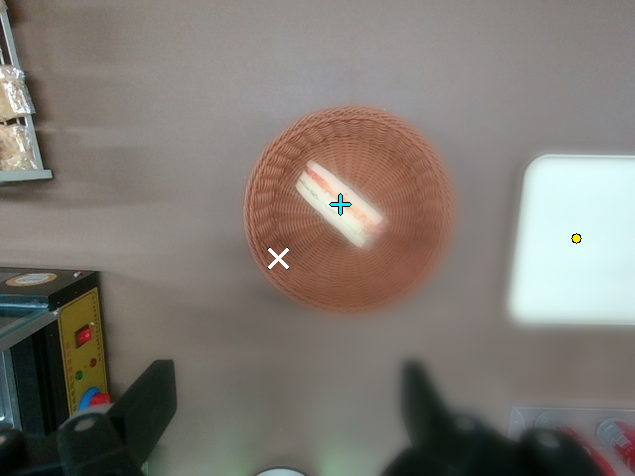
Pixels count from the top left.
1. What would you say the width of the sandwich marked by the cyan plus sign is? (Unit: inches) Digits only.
1.9
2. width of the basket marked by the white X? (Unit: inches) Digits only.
11.3
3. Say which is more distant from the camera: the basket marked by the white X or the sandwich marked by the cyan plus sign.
basket
